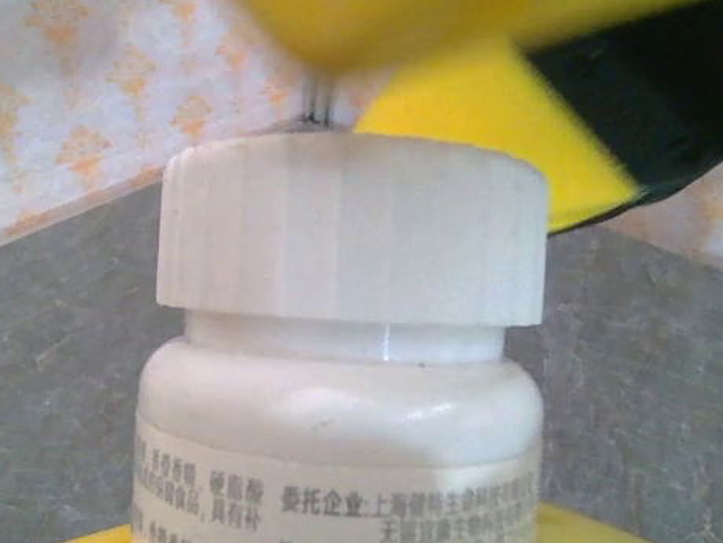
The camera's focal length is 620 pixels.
<question>Looking at the white cap, how wide is it? Reply in plain English.</question>
<answer>About 15 mm, judging by the image.</answer>
<question>Where along the depth axis is the white bottle, counting from the camera? Reply in plain English.</question>
<answer>The camera is 50 mm from the white bottle.</answer>
<question>The white cap, length end to end? Reply in plain English.</question>
<answer>I'd put the white cap at 38 mm.</answer>
